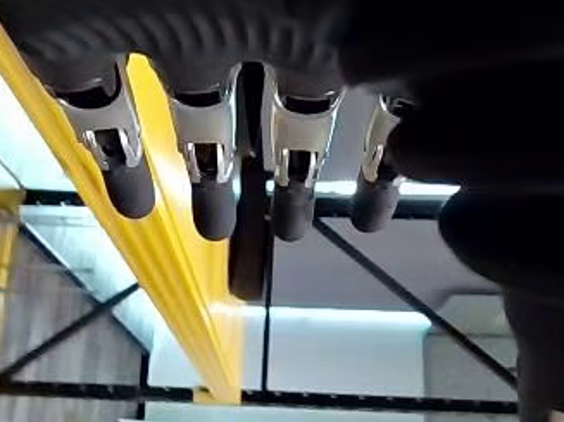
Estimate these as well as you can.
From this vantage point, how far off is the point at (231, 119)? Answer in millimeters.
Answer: 154 mm
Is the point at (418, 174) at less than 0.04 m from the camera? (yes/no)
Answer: no
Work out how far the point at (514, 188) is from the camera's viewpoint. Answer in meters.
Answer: 0.078 m
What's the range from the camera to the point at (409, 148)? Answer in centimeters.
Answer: 8.5 cm
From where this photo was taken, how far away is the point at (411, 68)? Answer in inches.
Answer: 2.6 in
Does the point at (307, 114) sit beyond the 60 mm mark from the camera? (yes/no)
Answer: yes
